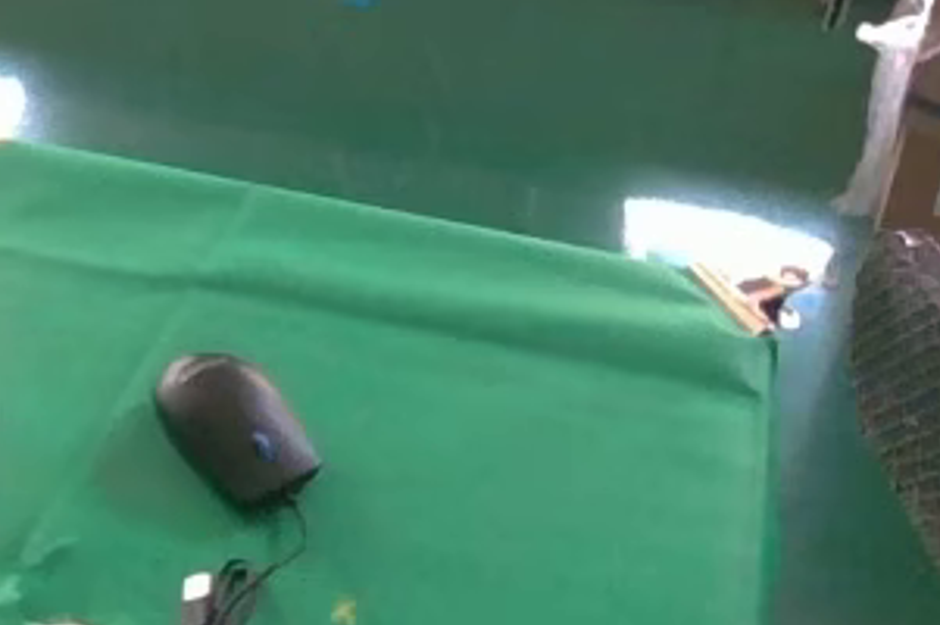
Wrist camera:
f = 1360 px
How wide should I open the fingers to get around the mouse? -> ~54 mm
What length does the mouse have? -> ~93 mm
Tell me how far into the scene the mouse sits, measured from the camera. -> ~658 mm
